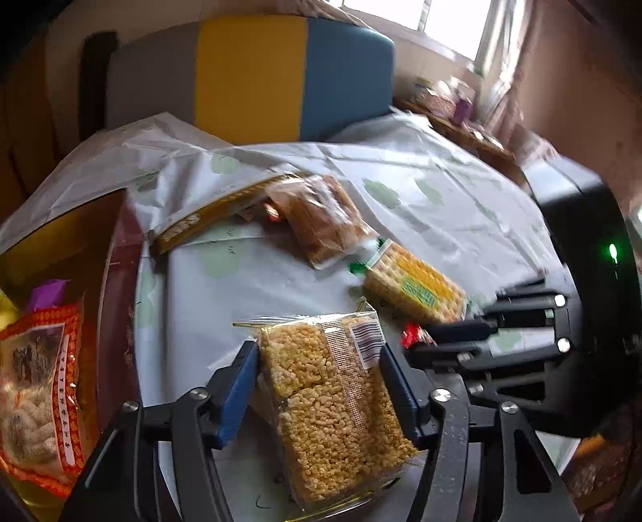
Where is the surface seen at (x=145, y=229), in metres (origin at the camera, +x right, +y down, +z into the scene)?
(-0.172, -0.049, 0.196)

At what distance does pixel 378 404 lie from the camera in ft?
0.356

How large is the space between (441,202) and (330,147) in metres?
0.199

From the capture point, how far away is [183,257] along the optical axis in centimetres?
18.0

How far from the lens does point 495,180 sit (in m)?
0.476

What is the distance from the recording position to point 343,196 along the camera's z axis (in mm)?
220

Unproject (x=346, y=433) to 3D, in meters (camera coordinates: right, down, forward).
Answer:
(0.013, 0.071, 0.097)

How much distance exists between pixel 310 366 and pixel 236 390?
0.132 ft

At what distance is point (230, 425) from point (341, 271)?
152 mm

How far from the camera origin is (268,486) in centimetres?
9.6

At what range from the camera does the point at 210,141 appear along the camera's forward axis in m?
0.623

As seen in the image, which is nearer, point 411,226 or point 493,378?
point 493,378

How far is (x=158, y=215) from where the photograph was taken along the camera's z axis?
0.699ft

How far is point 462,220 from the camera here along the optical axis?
0.998ft

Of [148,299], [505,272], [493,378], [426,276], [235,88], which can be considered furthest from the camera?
[235,88]

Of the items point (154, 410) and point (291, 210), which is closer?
point (154, 410)

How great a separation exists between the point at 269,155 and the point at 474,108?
1692mm
